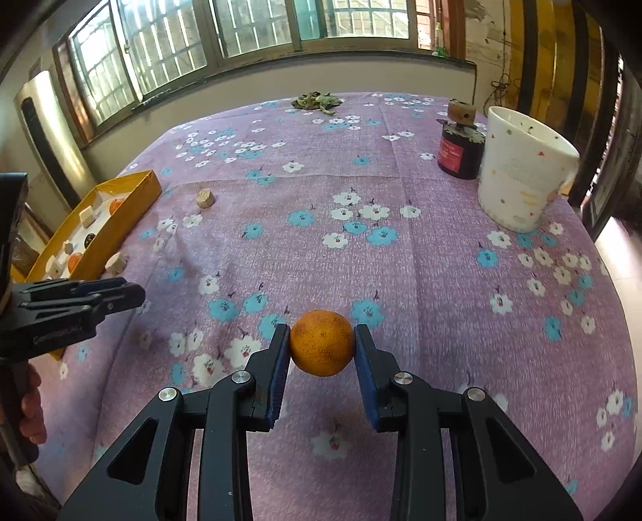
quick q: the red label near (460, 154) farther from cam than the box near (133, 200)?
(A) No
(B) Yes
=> A
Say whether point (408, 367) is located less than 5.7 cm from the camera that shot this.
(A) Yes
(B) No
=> B
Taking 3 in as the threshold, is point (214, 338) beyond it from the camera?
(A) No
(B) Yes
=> B
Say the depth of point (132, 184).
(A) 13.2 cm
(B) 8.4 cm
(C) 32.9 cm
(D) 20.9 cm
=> C
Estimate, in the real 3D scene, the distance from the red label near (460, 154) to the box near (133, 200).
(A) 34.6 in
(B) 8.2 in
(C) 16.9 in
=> C
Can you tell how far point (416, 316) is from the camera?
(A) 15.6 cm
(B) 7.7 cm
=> A
